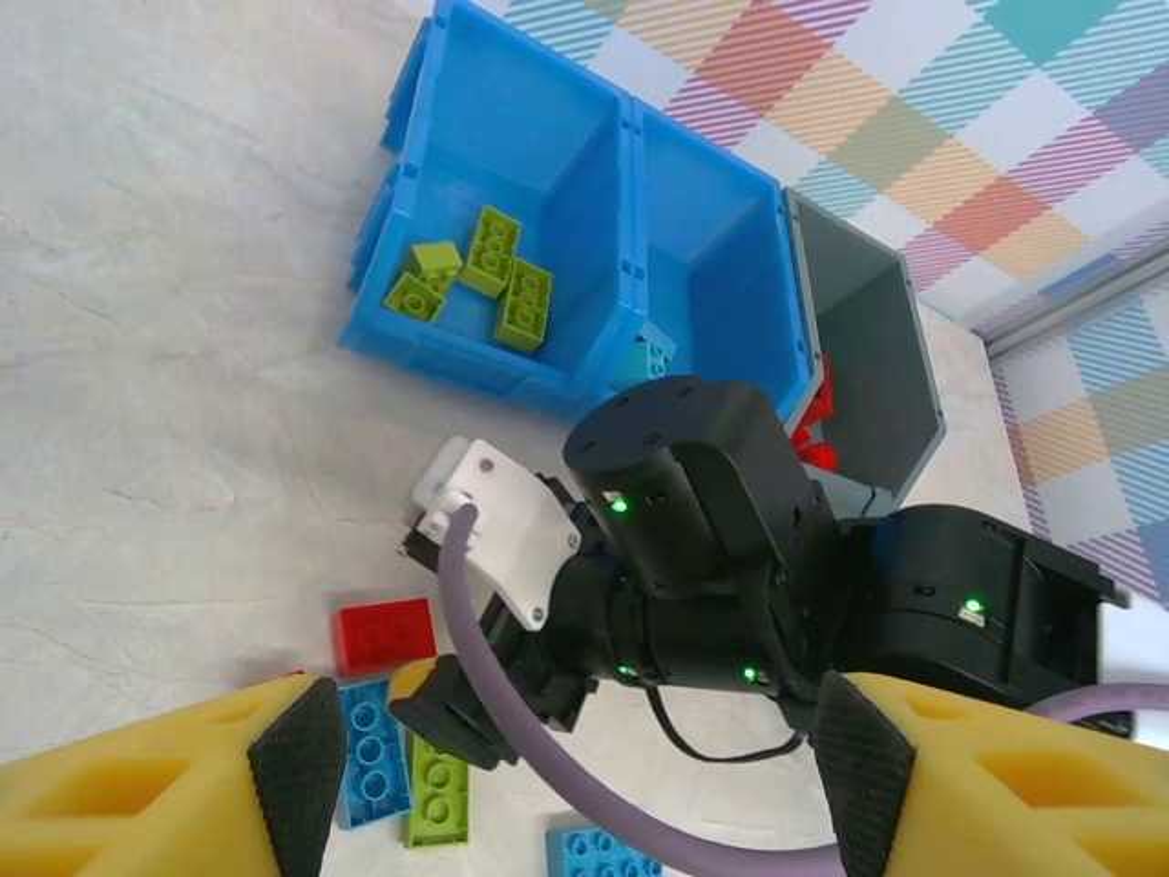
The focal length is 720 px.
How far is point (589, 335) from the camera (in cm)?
45.2
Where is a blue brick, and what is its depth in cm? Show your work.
Position in the image: (375, 790)
Edges: (359, 685), (376, 819)
Span in pixels = sqrt((376 - 359)^2 + (819 - 685)^2) = 135 px
Physical span: about 6.2 cm
Depth = focal length * physical span / span in pixels = 720 * 6.2 / 135 = 33.1 cm
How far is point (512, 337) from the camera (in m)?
0.499
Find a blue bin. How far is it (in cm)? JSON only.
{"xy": [501, 126], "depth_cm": 54.1}
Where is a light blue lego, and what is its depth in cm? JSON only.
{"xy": [647, 360], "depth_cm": 52.8}
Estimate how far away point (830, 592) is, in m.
0.249
